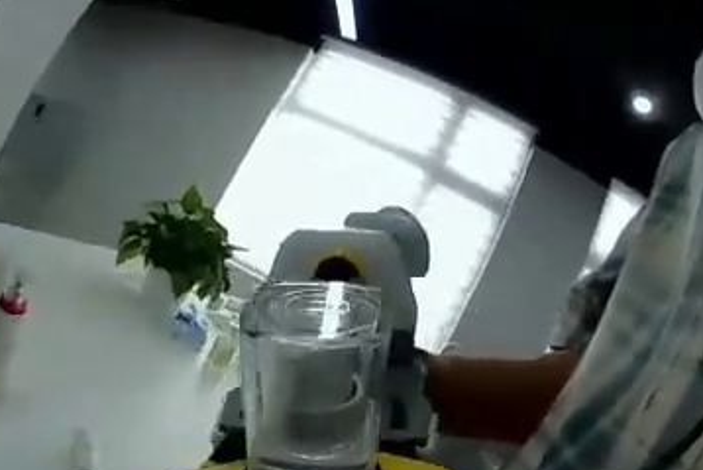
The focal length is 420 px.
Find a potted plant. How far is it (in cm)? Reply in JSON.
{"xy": [179, 240], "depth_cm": 116.9}
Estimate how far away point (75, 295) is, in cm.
91.3
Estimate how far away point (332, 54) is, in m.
2.776
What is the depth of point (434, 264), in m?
2.574
